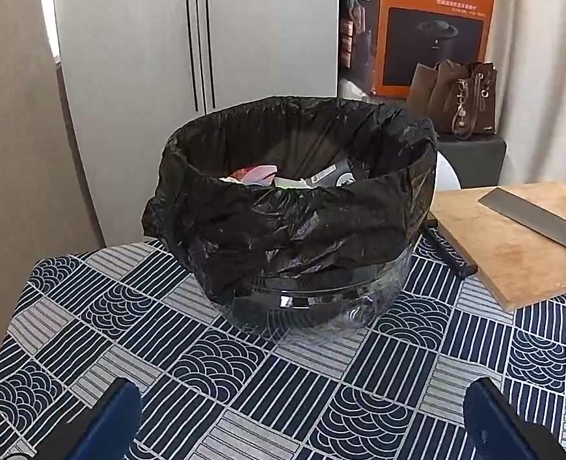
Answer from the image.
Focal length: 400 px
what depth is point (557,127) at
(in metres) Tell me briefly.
In camera coordinates, point (557,127) has a depth of 0.95 metres.
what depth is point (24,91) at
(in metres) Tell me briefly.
In camera coordinates, point (24,91) has a depth of 0.90 metres.
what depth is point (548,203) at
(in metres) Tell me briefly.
In camera coordinates, point (548,203) has a depth of 0.58 metres.
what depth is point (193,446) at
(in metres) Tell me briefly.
In camera coordinates, point (193,446) has a depth of 0.30 metres.
